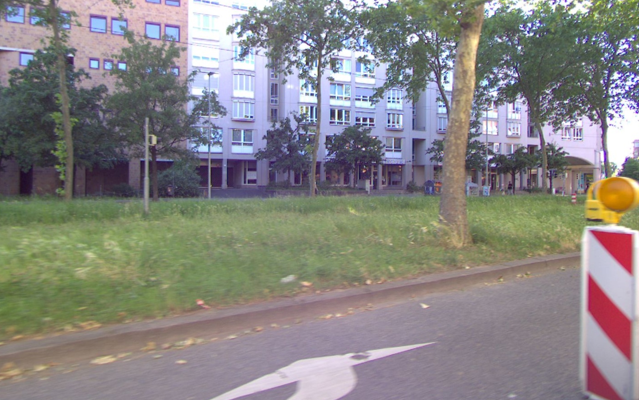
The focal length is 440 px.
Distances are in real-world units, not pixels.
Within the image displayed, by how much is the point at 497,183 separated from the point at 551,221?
51.8 metres

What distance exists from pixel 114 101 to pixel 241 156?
62.5 feet

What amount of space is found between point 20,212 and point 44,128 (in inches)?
565

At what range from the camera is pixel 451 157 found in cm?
906

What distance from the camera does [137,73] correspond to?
26.7 meters

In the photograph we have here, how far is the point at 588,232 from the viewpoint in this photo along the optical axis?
3042 mm

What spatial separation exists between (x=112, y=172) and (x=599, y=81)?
4814 centimetres

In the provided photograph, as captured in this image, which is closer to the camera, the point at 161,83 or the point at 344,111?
the point at 161,83

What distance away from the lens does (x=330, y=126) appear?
160ft

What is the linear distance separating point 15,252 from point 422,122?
52695mm

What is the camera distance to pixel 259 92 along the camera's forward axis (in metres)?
45.2

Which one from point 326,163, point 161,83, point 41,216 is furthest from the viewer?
point 326,163

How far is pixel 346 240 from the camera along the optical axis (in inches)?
327

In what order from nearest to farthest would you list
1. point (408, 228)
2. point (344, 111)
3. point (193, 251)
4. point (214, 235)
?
1. point (193, 251)
2. point (214, 235)
3. point (408, 228)
4. point (344, 111)

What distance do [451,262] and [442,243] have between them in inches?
62.7

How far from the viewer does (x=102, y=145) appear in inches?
1250

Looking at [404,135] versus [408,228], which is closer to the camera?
[408,228]

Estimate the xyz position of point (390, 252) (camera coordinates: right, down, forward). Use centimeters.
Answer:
(112, 80, 730)

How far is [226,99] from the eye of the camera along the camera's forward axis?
43.6m

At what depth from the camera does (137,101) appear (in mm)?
26038

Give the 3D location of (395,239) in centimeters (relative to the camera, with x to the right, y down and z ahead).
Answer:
(138, 69, 843)

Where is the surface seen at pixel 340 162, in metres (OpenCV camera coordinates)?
(2.36, -4.16, 52.22)
